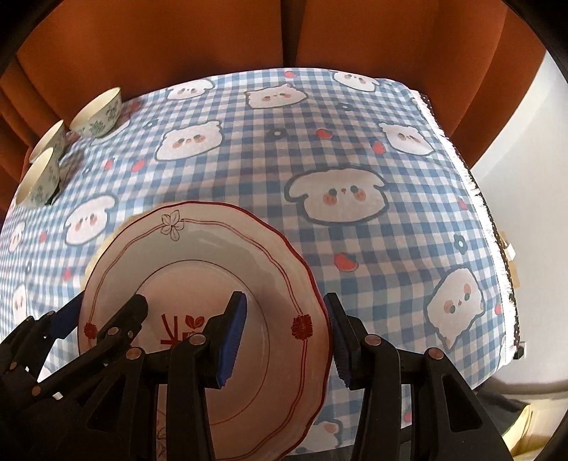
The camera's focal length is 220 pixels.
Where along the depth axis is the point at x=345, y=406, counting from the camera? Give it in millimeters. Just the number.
147
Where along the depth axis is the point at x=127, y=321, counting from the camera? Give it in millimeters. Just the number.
102
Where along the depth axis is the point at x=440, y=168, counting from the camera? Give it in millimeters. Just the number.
258
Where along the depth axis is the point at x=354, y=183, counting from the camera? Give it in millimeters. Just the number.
236
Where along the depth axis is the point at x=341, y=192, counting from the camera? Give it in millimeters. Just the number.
230
